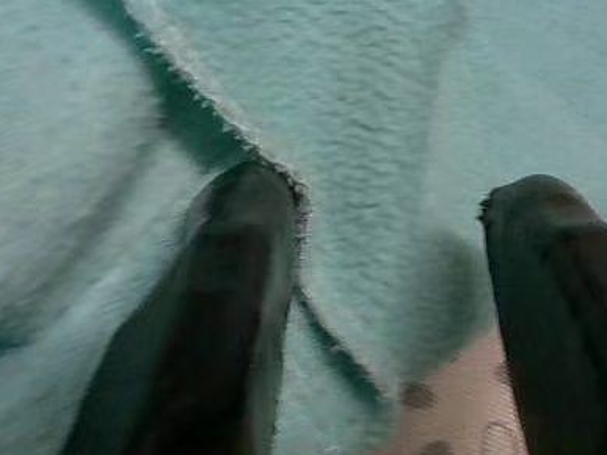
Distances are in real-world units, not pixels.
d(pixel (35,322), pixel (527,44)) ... 110 mm.
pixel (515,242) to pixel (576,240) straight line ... 15 mm.
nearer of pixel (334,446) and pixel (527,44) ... Pixel (334,446).
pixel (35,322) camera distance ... 83 mm.
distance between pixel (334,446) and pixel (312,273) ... 25 mm.
